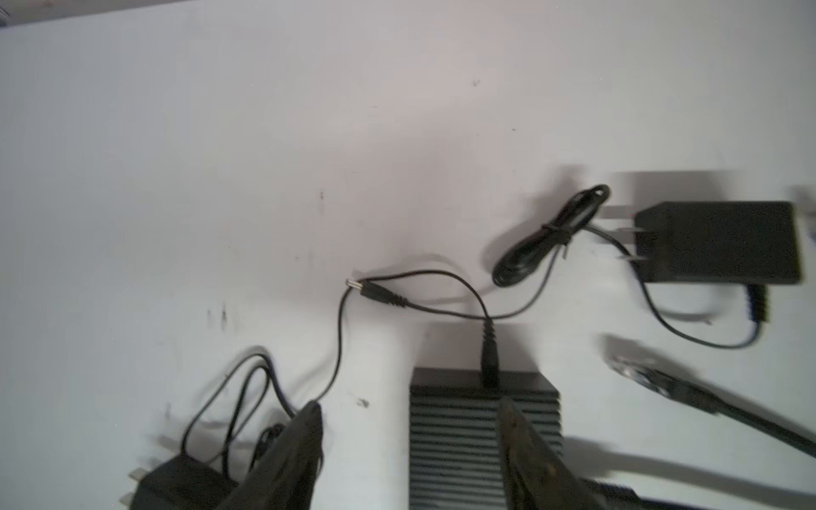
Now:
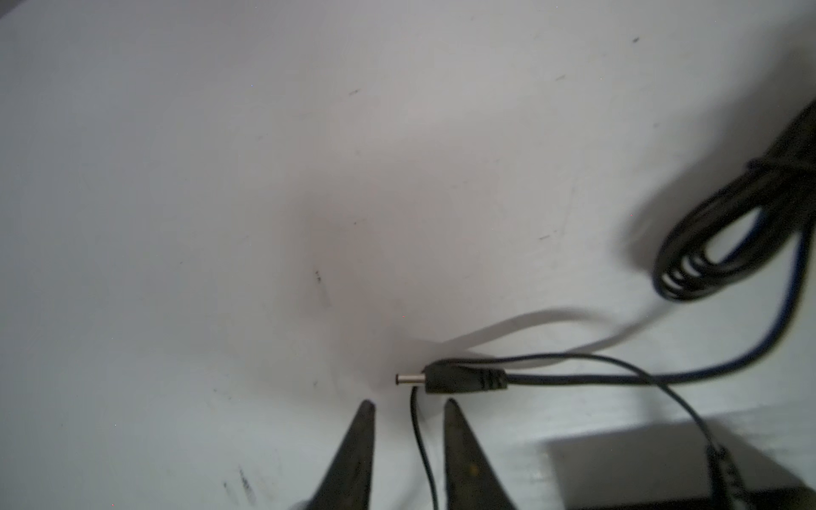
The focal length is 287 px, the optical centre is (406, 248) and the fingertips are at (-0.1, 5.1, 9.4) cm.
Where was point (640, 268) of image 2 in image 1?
[487, 271]
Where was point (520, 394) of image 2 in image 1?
[410, 311]
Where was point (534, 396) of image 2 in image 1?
[417, 314]
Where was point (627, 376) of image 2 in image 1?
[467, 314]
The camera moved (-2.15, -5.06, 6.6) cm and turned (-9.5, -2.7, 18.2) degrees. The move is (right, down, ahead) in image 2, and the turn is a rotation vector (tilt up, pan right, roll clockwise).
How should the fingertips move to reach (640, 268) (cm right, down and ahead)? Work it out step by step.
In image 1: (487, 271)
Lens distortion: small
Without the rotation = (487, 271) rotated by (9.5, 2.7, -18.2) degrees = (498, 195)
Disparity in x = 498 − 640 = -142 px
Pixels from centre = 498 − 406 = 92 px
Depth = (focal length × move right − pixels from centre × move ahead) ÷ disparity = (287 × (-2.15) − 92 × 6.6) ÷ (-142) = (-617.05 − 607.2) ÷ (-142) = -1224.25 ÷ (-142) = 8.6 cm
Right of the camera = (x − centre x) × depth ÷ focal length = (640 − 406) × 8.6 ÷ 287 = 7.0 cm
Down from the camera = (y − centre y) × depth ÷ focal length = (268 − 248) × 8.6 ÷ 287 = 0.6 cm
Offset = (right, down, depth) − fingertips = (7.0, 0.6, 8.6) − (-0.1, 5.1, 9.4) = (7.1, -4.5, -0.8) cm
Between the fingers? no
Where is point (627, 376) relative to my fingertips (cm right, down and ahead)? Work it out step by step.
In image 1: (467, 314)
Lens distortion: small
Without the rotation = (467, 314) rotated by (9.5, 2.7, -18.2) degrees = (490, 242)
Disparity in x = 490 − 627 = -137 px
Pixels from centre = 490 − 406 = 84 px
Depth = (focal length × move right − pixels from centre × move ahead) ÷ disparity = (287 × (-2.15) − 84 × 6.6) ÷ (-137) = (-617.05 − 554.4) ÷ (-137) = -1171.45 ÷ (-137) = 8.6 cm
Right of the camera ≈ 6.6 cm
Down from the camera ≈ 3.6 cm
Offset = (right, down, depth) − fingertips = (6.6, 3.6, 8.6) − (-0.1, 5.1, 9.4) = (6.7, -1.5, -0.8) cm
Between the fingers? no
